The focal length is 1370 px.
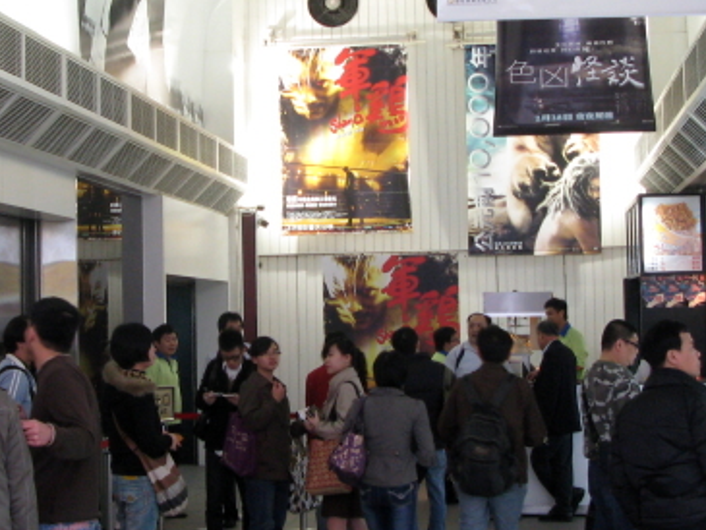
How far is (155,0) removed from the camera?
13791mm

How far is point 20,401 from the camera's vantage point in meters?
6.10

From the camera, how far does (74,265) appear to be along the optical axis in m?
11.4

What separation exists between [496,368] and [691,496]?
2595 millimetres

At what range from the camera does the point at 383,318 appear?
18.1 meters

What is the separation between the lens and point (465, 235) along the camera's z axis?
18225 mm

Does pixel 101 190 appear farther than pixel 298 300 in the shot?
No

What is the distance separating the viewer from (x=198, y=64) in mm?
15788

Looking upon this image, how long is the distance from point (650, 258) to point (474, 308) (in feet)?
11.4

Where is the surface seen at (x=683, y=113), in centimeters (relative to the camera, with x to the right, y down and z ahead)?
(283, -131, 1197)

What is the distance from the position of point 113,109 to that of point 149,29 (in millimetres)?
2587

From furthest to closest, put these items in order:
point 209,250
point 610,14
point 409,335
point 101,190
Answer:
point 209,250 → point 101,190 → point 409,335 → point 610,14

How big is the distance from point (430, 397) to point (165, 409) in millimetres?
2129

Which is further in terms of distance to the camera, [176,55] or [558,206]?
[558,206]

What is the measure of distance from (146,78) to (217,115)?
2.82 metres

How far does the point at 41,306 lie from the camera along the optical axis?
5.47 metres

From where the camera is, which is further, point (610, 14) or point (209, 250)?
point (209, 250)

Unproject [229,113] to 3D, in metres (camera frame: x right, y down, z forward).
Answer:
(-1.52, -1.86, 16.70)

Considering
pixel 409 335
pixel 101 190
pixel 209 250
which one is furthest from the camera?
pixel 209 250

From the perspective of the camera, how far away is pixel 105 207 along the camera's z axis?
12872 millimetres

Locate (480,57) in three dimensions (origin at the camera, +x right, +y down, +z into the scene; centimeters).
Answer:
(165, -271, 1794)

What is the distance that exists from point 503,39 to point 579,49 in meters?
0.59

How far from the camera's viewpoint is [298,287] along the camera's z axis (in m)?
18.4
